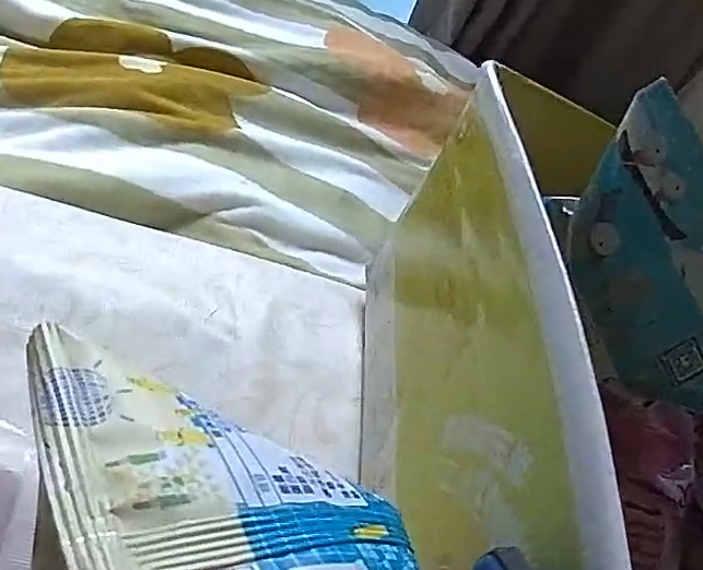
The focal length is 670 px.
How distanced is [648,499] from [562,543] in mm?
104

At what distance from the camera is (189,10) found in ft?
2.480

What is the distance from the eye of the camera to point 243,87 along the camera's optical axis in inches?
27.23

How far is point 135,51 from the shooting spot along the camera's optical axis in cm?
67.4

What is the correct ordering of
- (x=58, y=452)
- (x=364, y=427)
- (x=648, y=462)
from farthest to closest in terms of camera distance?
(x=364, y=427) → (x=648, y=462) → (x=58, y=452)

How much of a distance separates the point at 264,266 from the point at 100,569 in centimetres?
20.5

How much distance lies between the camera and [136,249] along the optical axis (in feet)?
0.836

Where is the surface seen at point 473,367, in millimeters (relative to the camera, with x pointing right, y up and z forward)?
(32, -21, 174)

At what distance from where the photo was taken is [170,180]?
0.543 metres

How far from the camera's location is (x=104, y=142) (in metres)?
0.542

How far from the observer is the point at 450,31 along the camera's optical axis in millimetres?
1233

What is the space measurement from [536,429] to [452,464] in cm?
3.8

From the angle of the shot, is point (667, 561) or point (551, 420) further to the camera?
point (667, 561)

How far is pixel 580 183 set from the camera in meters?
0.273

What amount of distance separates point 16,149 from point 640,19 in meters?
1.177

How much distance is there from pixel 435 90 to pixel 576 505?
32.32 inches

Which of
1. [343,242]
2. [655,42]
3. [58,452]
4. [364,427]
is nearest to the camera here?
[58,452]

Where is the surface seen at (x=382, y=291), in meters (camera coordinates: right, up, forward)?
(0.013, -0.002, 0.277)

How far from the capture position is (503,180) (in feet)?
0.630

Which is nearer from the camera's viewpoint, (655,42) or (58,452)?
(58,452)

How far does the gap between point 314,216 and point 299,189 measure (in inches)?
1.31

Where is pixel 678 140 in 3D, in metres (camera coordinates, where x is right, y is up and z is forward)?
(0.093, 0.043, 0.171)

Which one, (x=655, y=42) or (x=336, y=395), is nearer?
(x=336, y=395)
